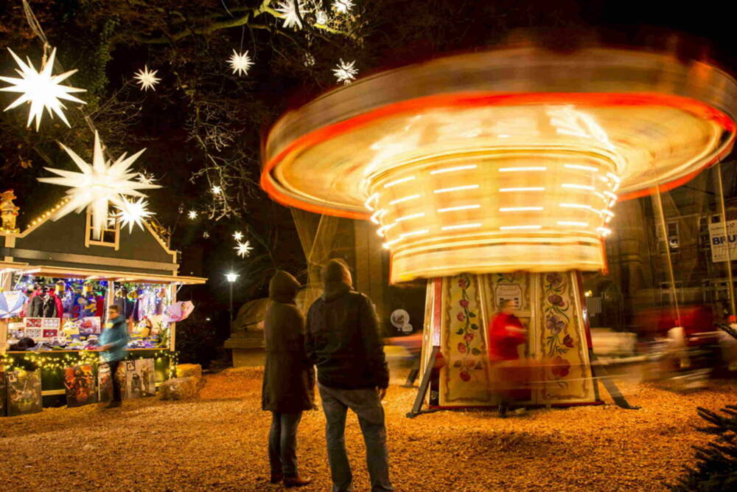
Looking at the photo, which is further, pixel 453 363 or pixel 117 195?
pixel 453 363

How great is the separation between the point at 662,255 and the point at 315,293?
23.5 meters

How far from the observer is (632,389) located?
10.1 m

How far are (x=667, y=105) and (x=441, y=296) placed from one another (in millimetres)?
4518

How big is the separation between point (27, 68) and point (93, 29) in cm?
1014

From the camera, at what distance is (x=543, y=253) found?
7633 mm

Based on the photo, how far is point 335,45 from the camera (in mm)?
13398

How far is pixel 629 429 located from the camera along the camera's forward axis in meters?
6.44

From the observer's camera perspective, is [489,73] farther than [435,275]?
No

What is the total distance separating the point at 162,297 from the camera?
14797 millimetres

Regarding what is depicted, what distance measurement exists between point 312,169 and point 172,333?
833cm

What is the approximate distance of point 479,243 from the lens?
774 cm

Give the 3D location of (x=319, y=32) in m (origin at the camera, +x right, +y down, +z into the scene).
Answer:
(-1.24, -5.42, 13.62)

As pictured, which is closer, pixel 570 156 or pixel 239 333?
pixel 570 156

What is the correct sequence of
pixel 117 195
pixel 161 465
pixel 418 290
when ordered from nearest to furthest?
pixel 161 465 → pixel 117 195 → pixel 418 290

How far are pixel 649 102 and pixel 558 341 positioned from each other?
4494 millimetres

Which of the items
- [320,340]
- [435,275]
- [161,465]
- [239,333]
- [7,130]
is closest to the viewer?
[320,340]

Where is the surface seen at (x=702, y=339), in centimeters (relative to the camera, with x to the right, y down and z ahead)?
(739, 207, 1188)

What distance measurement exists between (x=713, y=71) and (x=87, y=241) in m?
13.0

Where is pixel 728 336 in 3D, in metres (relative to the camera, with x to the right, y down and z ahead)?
(7.58, 1.91, 11.31)

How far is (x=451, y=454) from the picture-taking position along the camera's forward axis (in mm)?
5621

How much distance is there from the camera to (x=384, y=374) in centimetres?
402

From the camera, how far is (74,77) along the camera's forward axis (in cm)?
1366
